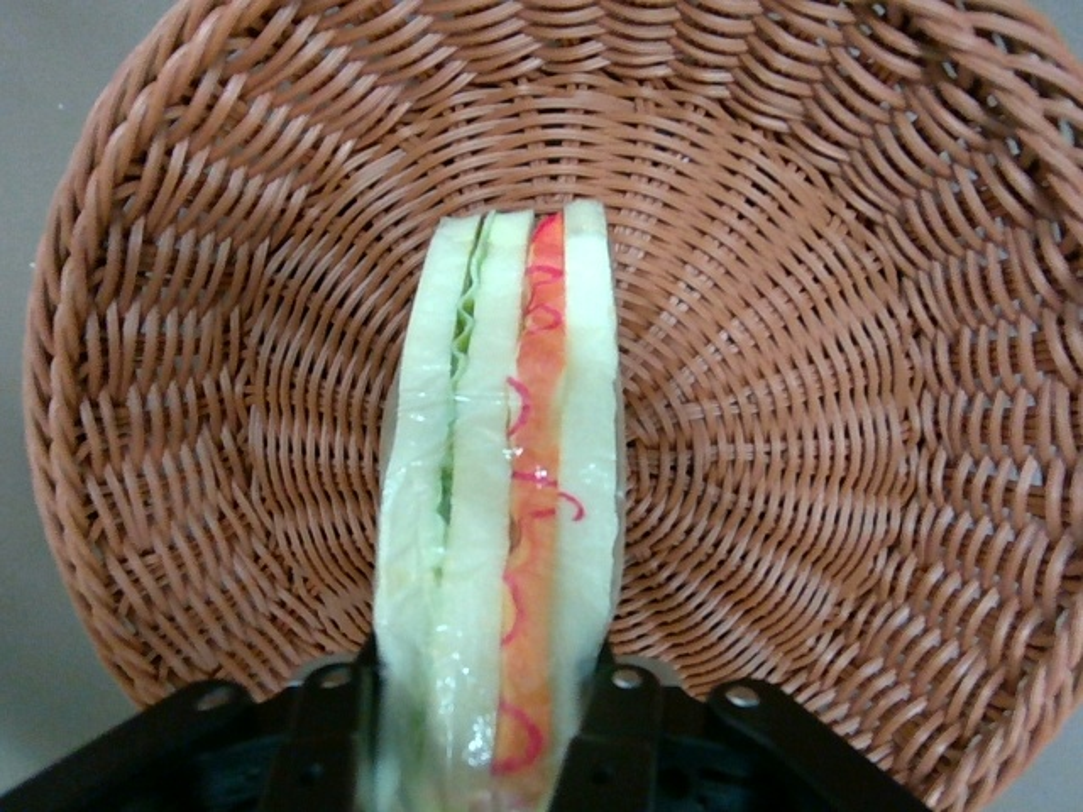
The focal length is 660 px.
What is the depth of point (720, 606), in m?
0.219
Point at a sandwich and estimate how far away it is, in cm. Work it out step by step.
Location: (498, 560)
Endpoints: (381, 498), (621, 518)
Apparent span = √((621 - 381)² + (518 - 498)²) = 241 px
Real span ≈ 4.7 cm
Distance = focal length · real span / apparent span = 660 · 4.7 / 241 = 12.9 cm
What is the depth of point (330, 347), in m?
0.209
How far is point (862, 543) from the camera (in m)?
0.210
